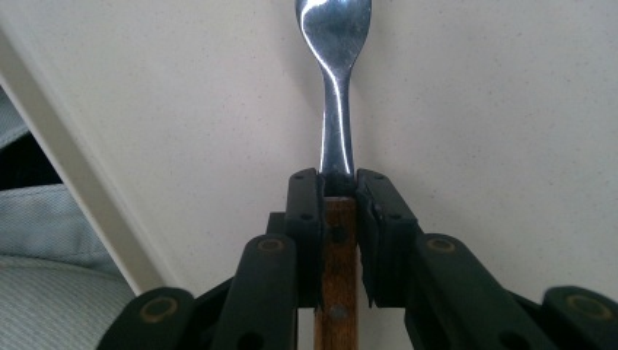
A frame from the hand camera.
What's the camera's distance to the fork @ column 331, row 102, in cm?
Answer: 9.3 cm
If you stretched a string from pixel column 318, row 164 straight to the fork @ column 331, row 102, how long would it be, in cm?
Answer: 3.3 cm
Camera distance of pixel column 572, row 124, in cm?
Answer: 10.8 cm
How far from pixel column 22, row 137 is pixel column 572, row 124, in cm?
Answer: 23.4 cm
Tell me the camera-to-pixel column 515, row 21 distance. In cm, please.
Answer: 10.8 cm
